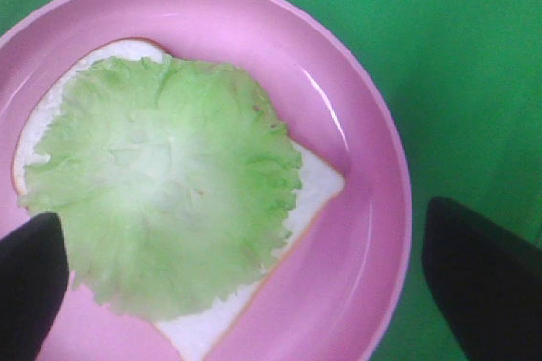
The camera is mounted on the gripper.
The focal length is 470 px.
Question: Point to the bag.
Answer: no bag visible

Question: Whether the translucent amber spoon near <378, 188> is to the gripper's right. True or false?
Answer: no translucent amber spoon visible

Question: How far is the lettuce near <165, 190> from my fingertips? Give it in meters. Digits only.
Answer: 0.098

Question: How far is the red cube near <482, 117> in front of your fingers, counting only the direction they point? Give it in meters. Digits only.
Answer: not in frame

